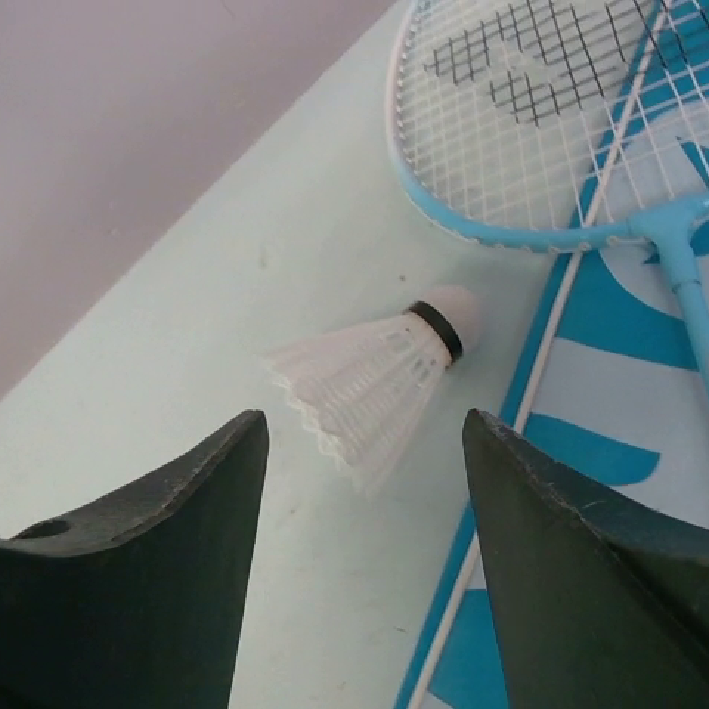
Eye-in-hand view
> In this picture, the blue-framed racket is left of the gripper or right?
a. right b. left
a
> How far should I advance the hand so its fingertips are level with the white feather shuttlecock?
a. 4.0cm b. 7.6cm c. 2.1cm d. 1.1cm
a
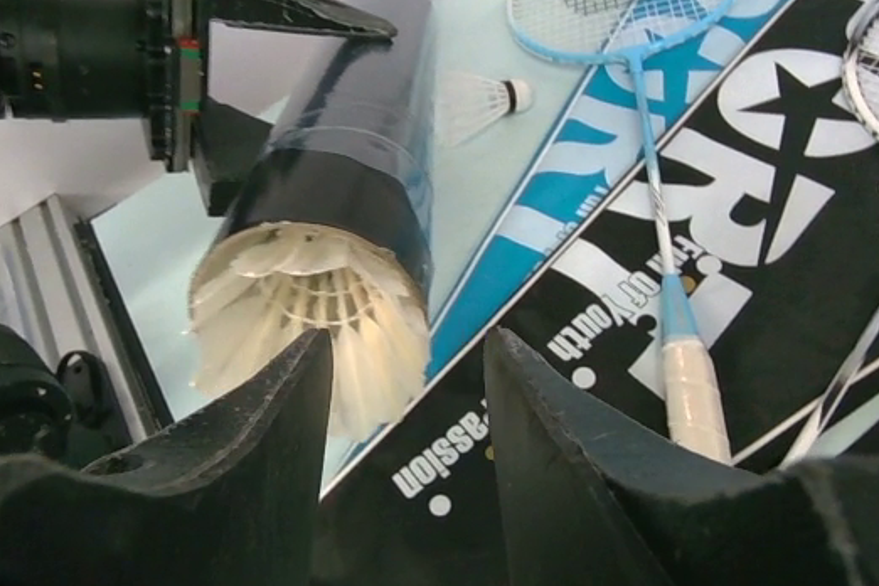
> In this picture, the black shuttlecock tube is left of the gripper or right?
a. left b. right
a
> How far should I advance the hand so its fingertips are level with the white feather shuttlecock at <282, 280>?
a. 0.4cm b. 3.2cm c. 1.6cm d. 0.8cm
b
